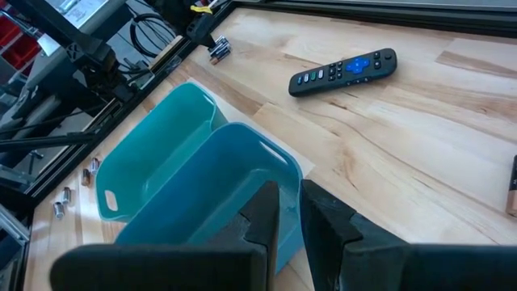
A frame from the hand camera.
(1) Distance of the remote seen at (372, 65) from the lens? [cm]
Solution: about 31.8 cm
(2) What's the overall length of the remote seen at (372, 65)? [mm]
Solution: about 138 mm
